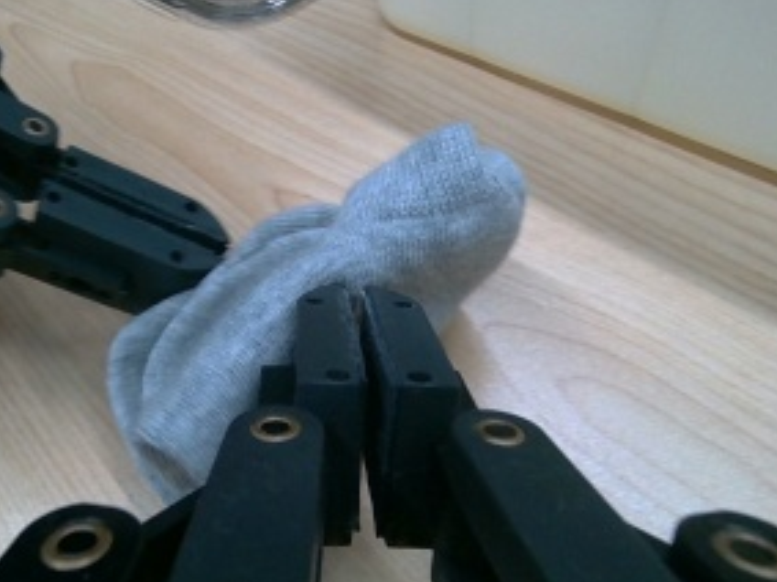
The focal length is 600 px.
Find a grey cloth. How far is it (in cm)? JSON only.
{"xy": [415, 240], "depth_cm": 9.5}
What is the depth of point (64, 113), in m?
0.23
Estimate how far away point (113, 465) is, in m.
0.14
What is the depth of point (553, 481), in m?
0.06
